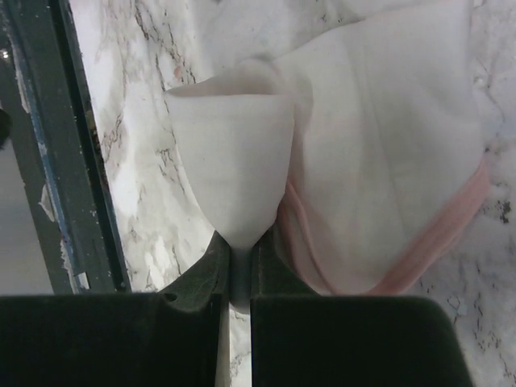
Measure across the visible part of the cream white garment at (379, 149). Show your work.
Actual size ≈ 9.4 cm
Endpoints: (204, 211), (476, 116)
Apparent size = √((476 - 204)² + (211 - 116)²) = 288 px
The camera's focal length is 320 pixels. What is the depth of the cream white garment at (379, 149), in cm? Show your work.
Depth = focal length · actual size / apparent size = 320 · 9.4 / 288 = 10.4 cm
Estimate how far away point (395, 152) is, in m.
0.11
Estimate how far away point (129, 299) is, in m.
0.03
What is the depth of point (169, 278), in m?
0.21
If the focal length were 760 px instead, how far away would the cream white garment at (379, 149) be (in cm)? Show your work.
Depth = focal length · actual size / apparent size = 760 · 9.4 / 288 = 24.8 cm
